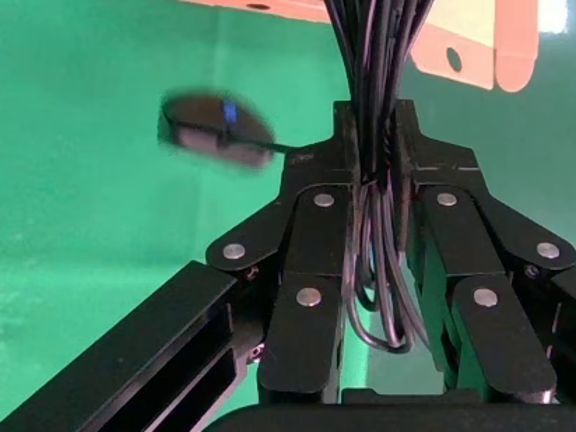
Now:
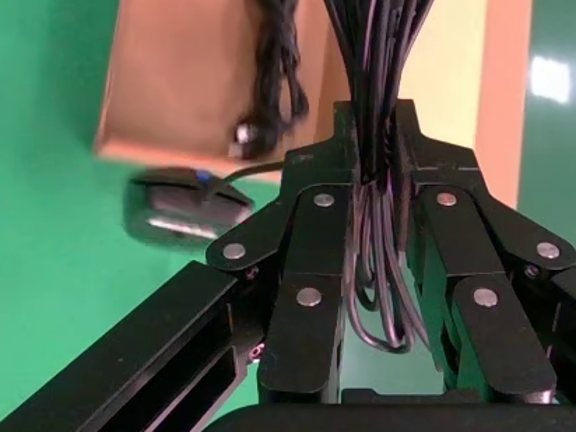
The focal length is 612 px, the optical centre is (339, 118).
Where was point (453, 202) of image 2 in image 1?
on the gripper
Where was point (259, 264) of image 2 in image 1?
on the gripper
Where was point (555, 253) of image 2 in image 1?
on the gripper
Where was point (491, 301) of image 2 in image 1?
on the gripper
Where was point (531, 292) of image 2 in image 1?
on the gripper
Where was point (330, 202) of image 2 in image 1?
on the gripper
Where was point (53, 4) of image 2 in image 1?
out of view
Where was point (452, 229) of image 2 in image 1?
on the gripper
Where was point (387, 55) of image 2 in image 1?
on the gripper
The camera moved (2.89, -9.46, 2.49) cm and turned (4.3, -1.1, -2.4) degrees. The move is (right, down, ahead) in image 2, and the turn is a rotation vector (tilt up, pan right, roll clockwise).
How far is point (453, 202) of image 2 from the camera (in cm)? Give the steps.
In image 1: it moves with the camera, so can't triangulate
Depth ≈ 11.5 cm
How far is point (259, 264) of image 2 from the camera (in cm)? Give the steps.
In image 1: it moves with the camera, so can't triangulate
Depth ≈ 10.1 cm
